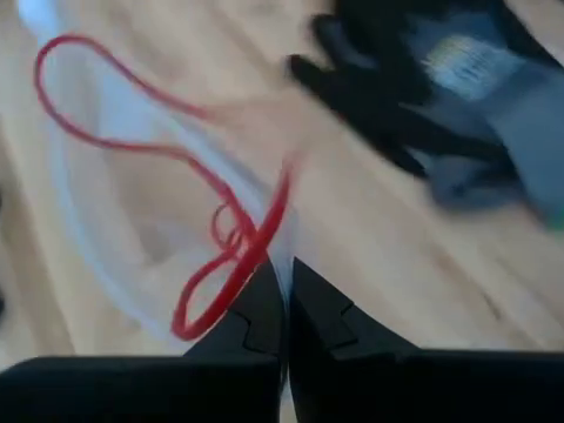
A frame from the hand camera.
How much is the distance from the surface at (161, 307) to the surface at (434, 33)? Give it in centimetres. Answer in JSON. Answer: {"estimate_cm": 25.4}
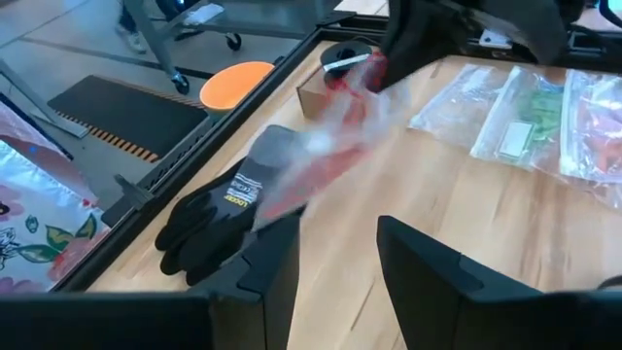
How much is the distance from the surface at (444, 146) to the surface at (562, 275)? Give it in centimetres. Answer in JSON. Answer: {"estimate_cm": 17.9}
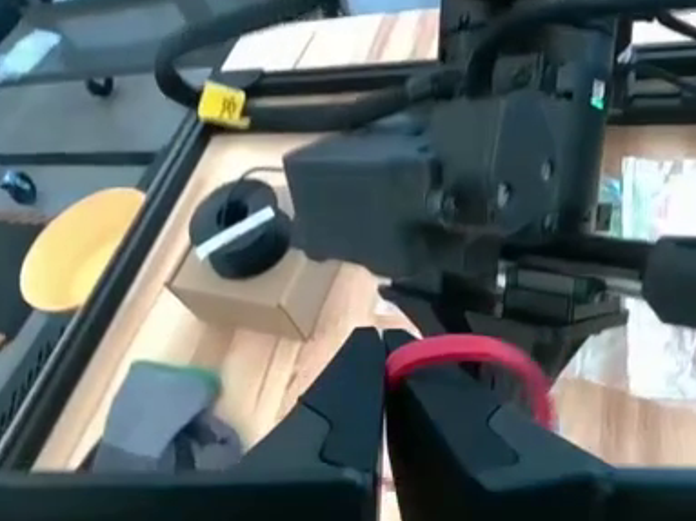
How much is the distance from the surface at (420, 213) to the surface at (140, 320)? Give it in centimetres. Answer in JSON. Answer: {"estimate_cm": 41.3}
